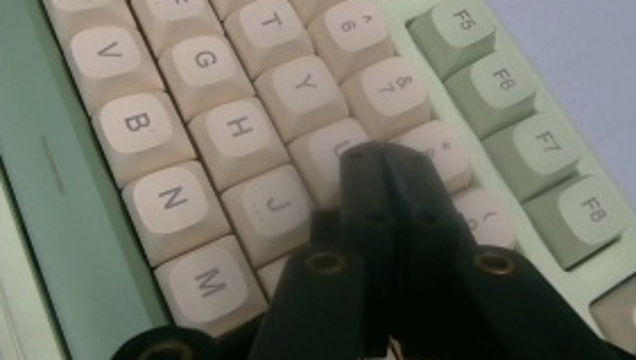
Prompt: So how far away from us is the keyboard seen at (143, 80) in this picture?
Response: Maybe 11.2 centimetres.

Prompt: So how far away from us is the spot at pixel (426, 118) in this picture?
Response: Maybe 11.6 centimetres.

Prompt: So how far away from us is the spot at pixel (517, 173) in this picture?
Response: Maybe 11.6 centimetres.

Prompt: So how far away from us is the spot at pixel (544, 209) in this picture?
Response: Maybe 11.4 centimetres.

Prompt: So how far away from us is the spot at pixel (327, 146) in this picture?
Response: Maybe 11.1 centimetres.

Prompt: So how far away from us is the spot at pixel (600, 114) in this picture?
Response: Maybe 17.6 centimetres.

